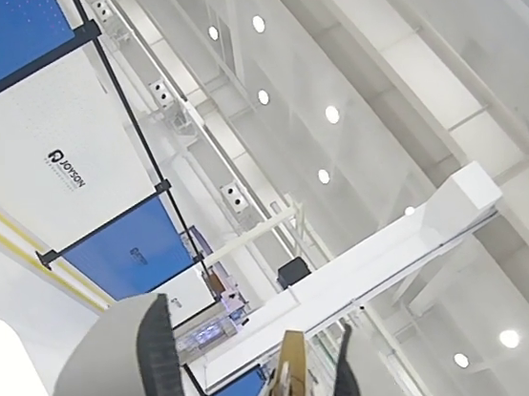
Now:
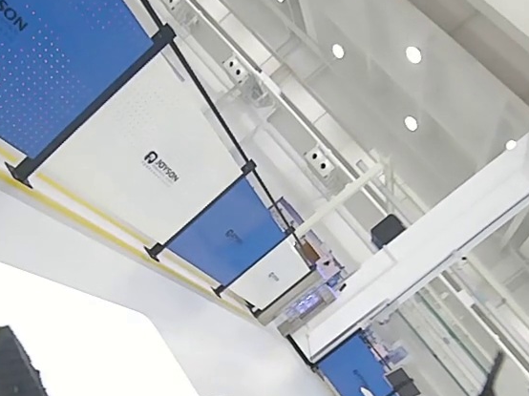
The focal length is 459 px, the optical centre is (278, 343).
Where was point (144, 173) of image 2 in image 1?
[46, 171]
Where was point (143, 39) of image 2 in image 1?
[66, 32]
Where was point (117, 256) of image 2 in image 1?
[2, 257]
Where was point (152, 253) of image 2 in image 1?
[44, 259]
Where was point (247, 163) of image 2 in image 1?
[162, 182]
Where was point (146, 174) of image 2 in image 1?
[48, 173]
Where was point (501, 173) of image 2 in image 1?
[400, 234]
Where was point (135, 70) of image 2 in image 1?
[50, 59]
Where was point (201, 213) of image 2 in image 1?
[105, 226]
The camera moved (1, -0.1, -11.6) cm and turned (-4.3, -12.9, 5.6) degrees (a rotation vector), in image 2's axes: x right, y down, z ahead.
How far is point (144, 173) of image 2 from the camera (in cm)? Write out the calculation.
In image 1: (46, 171)
Lens distortion: small
Corrected for the turn = (46, 171) rotated by (4.3, 12.9, -5.6) degrees = (144, 165)
Shift in y = 165 - 173 = -8 px, too small to triangulate
Depth ≈ 310.6 cm
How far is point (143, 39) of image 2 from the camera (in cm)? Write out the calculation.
In image 1: (66, 32)
Lens distortion: too large to triangulate
Depth ≈ 229.5 cm
